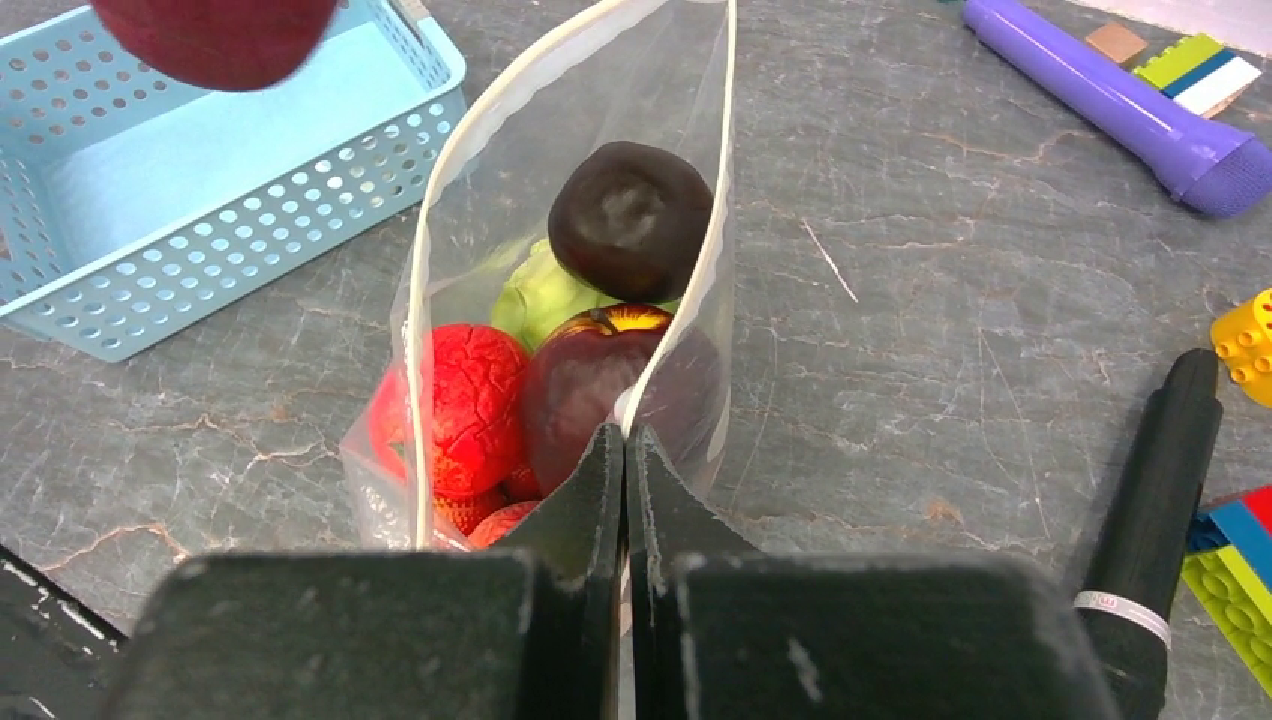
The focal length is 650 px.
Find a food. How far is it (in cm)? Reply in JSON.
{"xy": [629, 216], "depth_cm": 22.5}
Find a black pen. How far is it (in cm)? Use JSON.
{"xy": [1124, 600], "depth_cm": 29.7}
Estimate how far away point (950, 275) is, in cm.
41.0
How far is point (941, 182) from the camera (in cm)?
43.9
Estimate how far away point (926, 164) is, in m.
0.446
